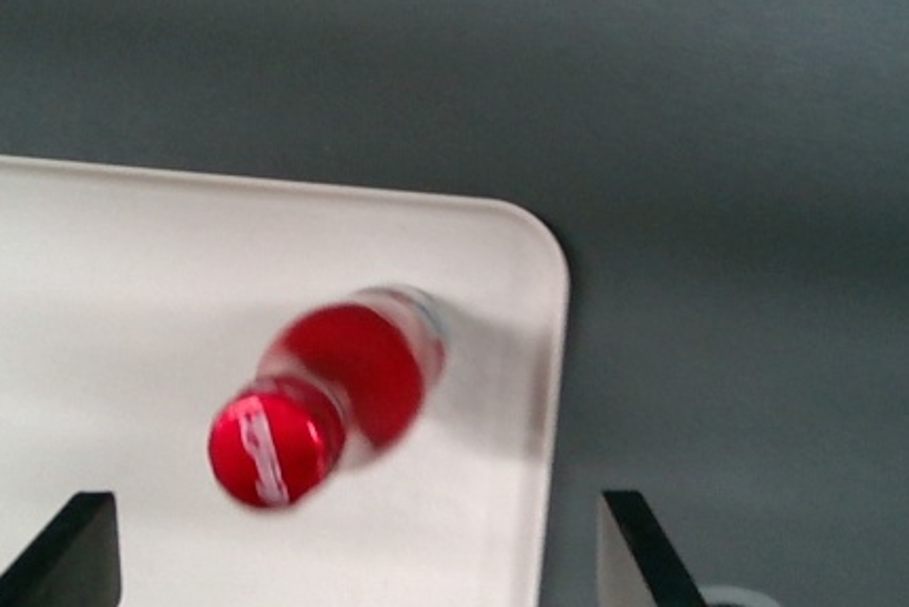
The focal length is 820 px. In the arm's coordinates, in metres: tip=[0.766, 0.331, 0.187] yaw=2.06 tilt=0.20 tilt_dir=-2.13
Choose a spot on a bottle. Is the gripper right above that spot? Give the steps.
Bottle: at (345, 375)
Going straight down, the gripper lands at: (399, 421)
Error right in the image ≈ -0.012 m
Error up in the image ≈ 0.016 m
Image right, in the arm's axes = (cos(yaw), sin(yaw)) = (cos(2.06), sin(2.06)) = (-0.470, 0.883)
Image up, in the arm's axes = (-sin(yaw), cos(yaw)) = (-0.883, -0.470)
Move = error right × image right + error up × image up = -0.012 × (-0.470, 0.883) + 0.016 × (-0.883, -0.470) = (-0.008, -0.018) m
Goal = tip + move = (0.766, 0.331) + (-0.008, -0.018) = (0.758, 0.313) m
Length of the move = √((-0.008)² + (-0.018)²) = 0.01970 m
Lined up (within 0.02 m)? 0.01970 < 0.02, so yes
